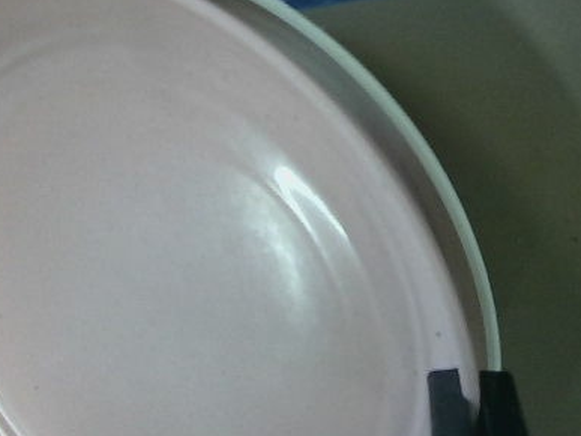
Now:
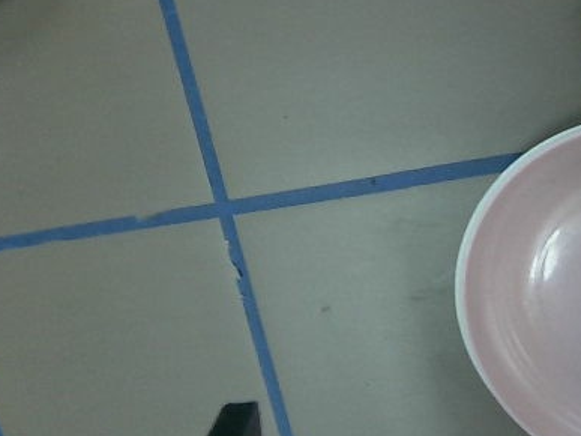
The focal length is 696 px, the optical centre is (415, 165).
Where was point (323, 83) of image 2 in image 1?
out of view
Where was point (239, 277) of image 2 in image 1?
out of view
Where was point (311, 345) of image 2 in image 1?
out of view
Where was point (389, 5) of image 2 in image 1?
out of view
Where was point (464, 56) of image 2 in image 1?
out of view
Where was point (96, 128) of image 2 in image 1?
out of view
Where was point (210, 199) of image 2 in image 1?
out of view
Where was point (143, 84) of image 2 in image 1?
out of view
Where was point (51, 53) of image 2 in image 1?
out of view
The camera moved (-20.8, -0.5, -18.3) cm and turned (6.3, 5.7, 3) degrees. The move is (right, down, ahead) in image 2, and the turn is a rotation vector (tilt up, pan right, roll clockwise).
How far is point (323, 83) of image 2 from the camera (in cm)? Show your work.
In image 1: out of view, so can't triangulate
Estimated depth ≈ 40.9 cm
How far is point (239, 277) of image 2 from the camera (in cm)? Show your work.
In image 1: out of view, so can't triangulate
Estimated depth ≈ 45.2 cm
